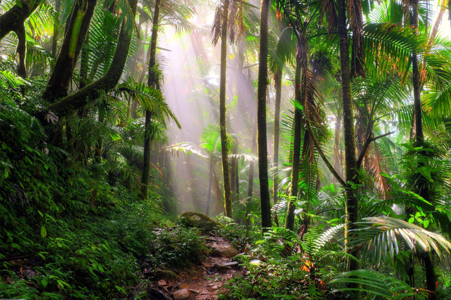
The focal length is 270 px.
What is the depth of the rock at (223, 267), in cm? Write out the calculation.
Edges: (213, 267), (231, 267)
Actual size ≈ 31.1 cm
Apparent size = 231 - 213 = 18 px
Distance from the camera = focal length * actual size / apparent size = 270 * 31.1 / 18 = 466.5 cm
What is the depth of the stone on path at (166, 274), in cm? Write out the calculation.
Edges: (154, 273), (176, 274)
Actual size ≈ 34.2 cm
Apparent size = sqrt((176 - 154)^2 + (274 - 273)^2) = 22 px
Distance from the camera = focal length * actual size / apparent size = 270 * 34.2 / 22 = 419.7 cm
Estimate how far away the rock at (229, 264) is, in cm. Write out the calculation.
Edges: (223, 265), (238, 263)
Actual size ≈ 26.6 cm
Apparent size = sqrt((238 - 223)^2 + (265 - 263)^2) = 15 px
Distance from the camera = focal length * actual size / apparent size = 270 * 26.6 / 15 = 478.8 cm
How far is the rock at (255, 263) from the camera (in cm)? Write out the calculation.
Edges: (249, 261), (261, 263)
Actual size ≈ 17.3 cm
Apparent size = sqrt((261 - 249)^2 + (263 - 261)^2) = 12 px
Distance from the camera = focal length * actual size / apparent size = 270 * 17.3 / 12 = 389.2 cm
